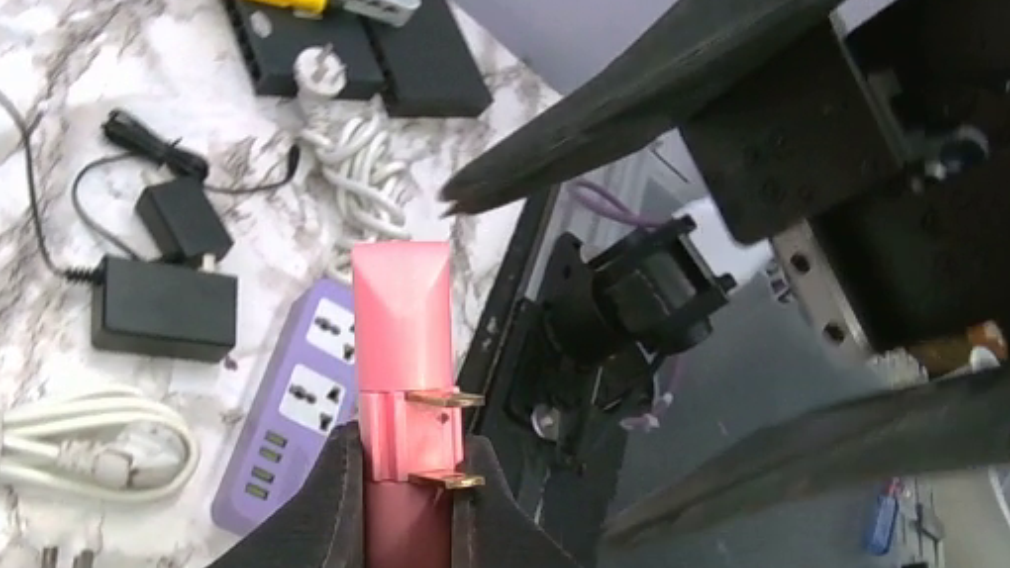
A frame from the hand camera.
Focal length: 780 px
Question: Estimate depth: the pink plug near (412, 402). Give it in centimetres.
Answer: 12.4

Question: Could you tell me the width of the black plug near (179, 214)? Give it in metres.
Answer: 0.039

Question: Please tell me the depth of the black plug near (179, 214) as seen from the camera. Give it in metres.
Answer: 0.448

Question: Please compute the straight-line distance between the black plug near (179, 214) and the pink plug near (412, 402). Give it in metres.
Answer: 0.368

